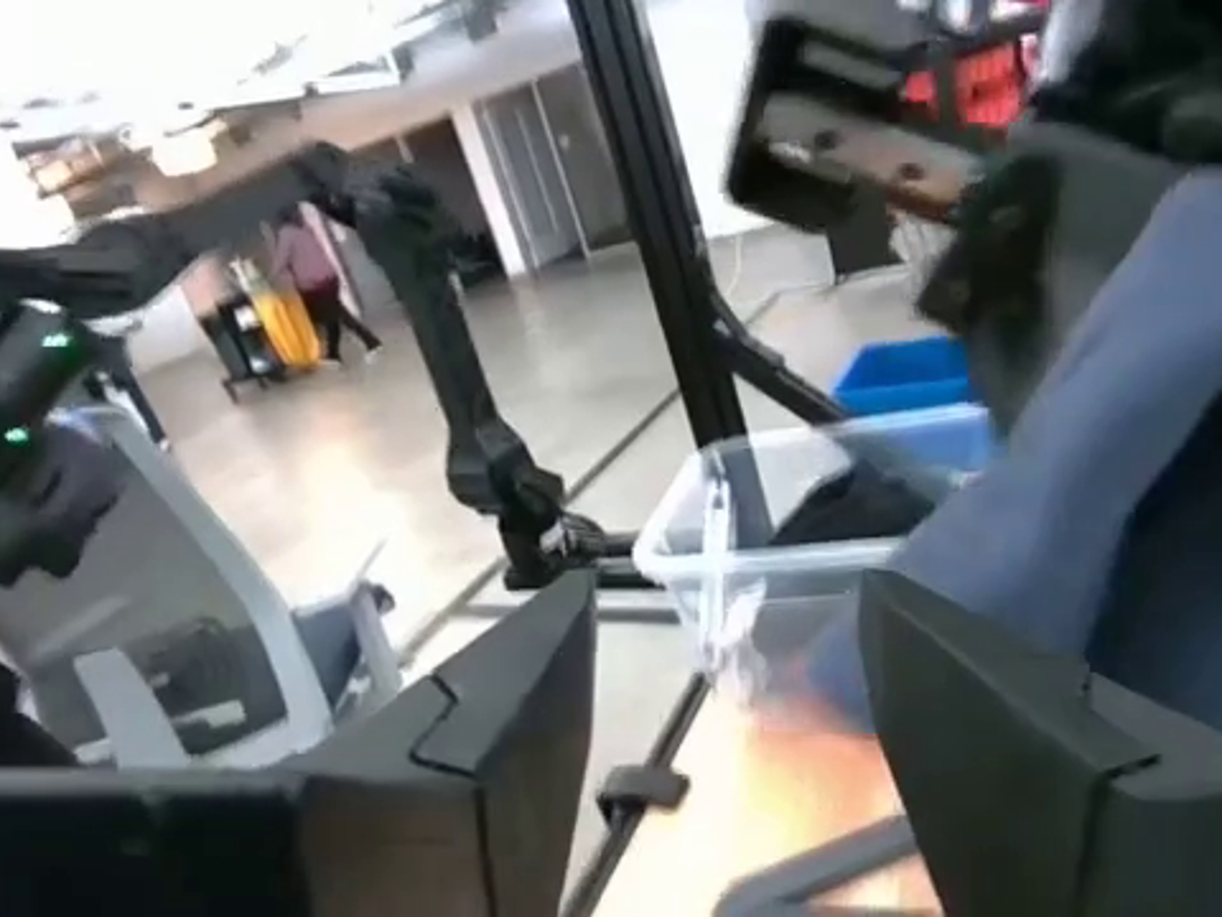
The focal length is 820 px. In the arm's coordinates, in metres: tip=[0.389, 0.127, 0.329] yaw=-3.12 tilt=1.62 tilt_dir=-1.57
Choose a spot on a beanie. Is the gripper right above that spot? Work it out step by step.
Beanie: at (1215, 510)
Going straight down, the gripper lands: below the image
Offset right in the image ≈ 0.072 m
Offset up in the image ≈ 0.012 m
Image right, in the arm's axes = (cos(yaw), sin(yaw)) = (cos(-3.12), sin(-3.12)) = (-1.000, -0.022)
Image up, in the arm's axes = (-sin(yaw), cos(yaw)) = (0.022, -1.000)
Move = offset right × image right + offset up × image up = 0.072 × (-1.000, -0.022) + 0.012 × (0.022, -1.000) = (-0.072, -0.014) m
New position = tip + move = (0.389, 0.127) + (-0.072, -0.014) = (0.317, 0.113) m
Distance to move = √((-0.072)² + (-0.014)²) = 0.073 m
Lined up (within 0.02 m)? 0.073 ≥ 0.02, so no
